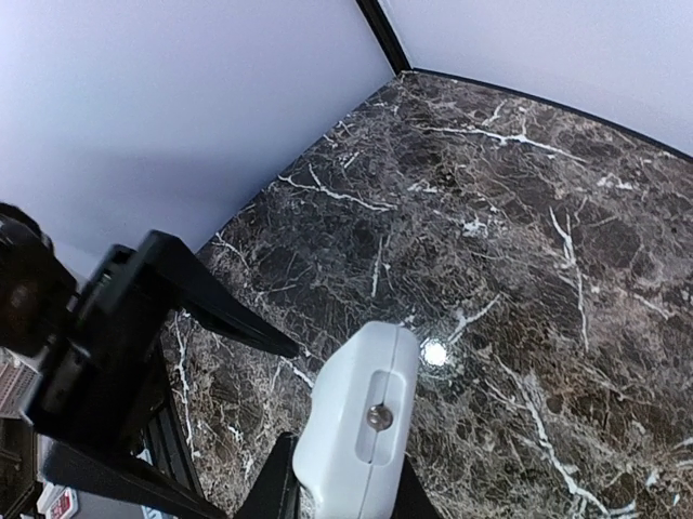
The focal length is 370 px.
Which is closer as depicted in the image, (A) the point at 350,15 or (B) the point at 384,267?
(B) the point at 384,267

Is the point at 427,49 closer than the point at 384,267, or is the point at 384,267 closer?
the point at 384,267

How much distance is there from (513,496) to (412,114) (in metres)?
0.61

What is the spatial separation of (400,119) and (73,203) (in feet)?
1.98

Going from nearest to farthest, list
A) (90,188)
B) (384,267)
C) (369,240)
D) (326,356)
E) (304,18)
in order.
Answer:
(326,356) < (384,267) < (369,240) < (90,188) < (304,18)

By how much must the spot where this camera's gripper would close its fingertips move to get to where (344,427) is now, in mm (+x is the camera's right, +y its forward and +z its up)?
(1, -30, 21)

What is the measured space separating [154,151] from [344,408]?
0.65 metres

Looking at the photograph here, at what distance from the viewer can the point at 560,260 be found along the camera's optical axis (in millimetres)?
333

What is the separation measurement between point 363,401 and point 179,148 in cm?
65.6

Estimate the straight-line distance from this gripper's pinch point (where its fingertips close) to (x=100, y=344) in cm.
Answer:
11.1

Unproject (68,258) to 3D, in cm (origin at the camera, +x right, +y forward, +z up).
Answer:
(-51.1, 58.4, 0.3)

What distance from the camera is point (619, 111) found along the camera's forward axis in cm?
37.5

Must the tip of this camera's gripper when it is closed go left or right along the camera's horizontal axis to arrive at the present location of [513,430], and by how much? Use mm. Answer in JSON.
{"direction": "right", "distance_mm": 152}

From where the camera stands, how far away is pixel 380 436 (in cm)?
6.4

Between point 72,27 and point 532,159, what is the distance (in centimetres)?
71.6

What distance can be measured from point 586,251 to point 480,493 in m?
0.26

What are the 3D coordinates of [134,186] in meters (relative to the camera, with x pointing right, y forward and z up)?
(-0.366, 0.599, 0.135)

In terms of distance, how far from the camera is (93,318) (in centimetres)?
13.8

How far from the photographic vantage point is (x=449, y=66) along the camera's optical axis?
62.3 centimetres

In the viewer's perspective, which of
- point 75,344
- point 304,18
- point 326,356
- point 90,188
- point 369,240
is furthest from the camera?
point 304,18

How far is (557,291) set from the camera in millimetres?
318

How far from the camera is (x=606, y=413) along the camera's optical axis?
0.23 m

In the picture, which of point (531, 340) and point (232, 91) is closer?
point (531, 340)

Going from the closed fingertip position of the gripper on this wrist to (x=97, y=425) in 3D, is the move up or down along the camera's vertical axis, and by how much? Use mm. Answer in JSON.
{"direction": "down", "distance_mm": 28}

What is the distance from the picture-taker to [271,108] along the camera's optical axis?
0.66 metres

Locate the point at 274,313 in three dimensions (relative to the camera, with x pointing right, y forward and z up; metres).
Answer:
(-0.083, 0.492, -0.071)

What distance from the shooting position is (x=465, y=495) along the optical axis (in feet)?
0.85
